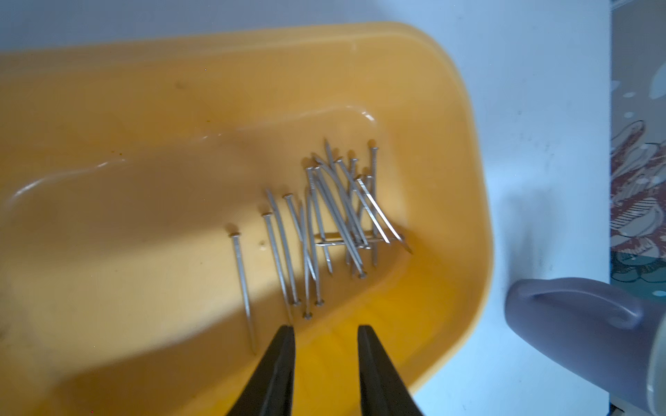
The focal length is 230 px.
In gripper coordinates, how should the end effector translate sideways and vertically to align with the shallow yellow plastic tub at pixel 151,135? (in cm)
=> Left: 8 centimeters, up: 7 centimeters
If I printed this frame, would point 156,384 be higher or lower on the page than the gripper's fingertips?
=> Lower
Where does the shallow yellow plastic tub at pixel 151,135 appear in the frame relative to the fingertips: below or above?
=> Above
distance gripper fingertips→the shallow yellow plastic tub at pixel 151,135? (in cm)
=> 12 centimeters
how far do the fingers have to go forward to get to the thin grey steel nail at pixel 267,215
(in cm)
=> 6 centimeters
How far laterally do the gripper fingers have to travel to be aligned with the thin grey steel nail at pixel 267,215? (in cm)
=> Left: 4 centimeters
